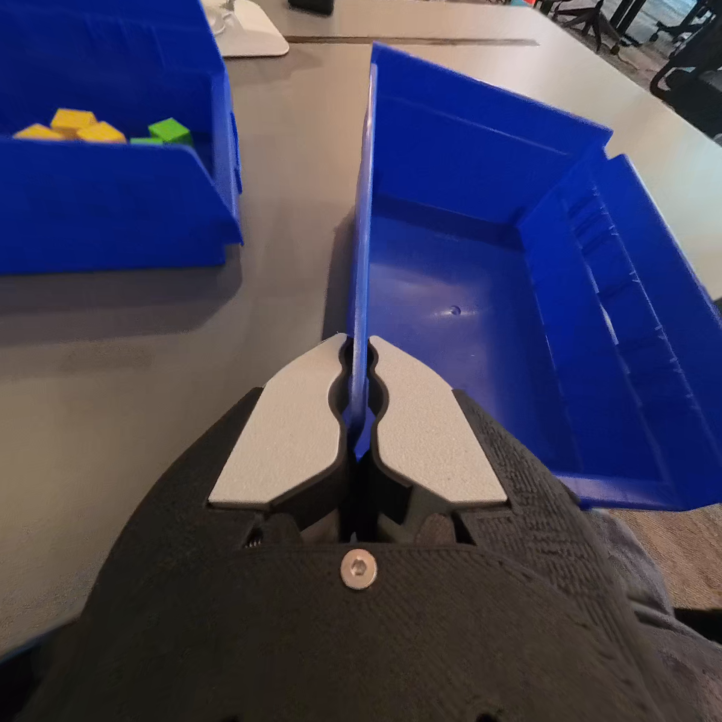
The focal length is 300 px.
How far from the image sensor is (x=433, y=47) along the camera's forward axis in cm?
51.6

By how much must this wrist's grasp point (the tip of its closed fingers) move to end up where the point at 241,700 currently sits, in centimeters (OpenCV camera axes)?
(-1.4, 5.2, -10.6)

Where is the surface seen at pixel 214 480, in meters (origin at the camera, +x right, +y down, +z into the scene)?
(-0.033, 0.027, 0.068)

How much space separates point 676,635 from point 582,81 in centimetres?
82.3

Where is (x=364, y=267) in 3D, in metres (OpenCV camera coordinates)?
(0.002, -0.040, 0.131)

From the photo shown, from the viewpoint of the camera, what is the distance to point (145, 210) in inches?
7.48

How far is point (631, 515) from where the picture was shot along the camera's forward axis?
96.3 centimetres

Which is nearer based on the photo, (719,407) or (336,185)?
(719,407)

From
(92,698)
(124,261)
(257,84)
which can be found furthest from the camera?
(257,84)

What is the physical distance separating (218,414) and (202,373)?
3.2cm

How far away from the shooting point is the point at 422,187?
11.86 inches

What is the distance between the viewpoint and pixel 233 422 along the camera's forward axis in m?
0.083

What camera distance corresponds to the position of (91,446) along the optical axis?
18.3 centimetres

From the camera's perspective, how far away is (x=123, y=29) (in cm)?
25.3

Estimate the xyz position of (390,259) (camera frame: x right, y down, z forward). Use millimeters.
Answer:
(27, -93, 277)

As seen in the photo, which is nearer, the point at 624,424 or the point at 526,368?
the point at 624,424

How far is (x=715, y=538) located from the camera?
0.975 metres

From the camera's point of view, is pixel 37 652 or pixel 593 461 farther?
pixel 593 461

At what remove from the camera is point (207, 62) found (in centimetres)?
28.0

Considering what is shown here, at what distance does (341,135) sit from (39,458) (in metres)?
0.410

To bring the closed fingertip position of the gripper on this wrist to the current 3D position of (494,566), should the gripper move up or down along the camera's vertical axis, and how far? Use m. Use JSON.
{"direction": "down", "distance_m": 0.043}

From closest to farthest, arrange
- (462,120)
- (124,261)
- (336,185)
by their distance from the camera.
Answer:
(124,261)
(462,120)
(336,185)

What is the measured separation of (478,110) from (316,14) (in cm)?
47.4

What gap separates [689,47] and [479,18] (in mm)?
1727

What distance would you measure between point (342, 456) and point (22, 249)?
10.65 inches

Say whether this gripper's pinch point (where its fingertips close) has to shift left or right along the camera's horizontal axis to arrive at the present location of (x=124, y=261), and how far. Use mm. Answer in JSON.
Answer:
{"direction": "left", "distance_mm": 178}

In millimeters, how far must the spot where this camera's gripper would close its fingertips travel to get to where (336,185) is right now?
254
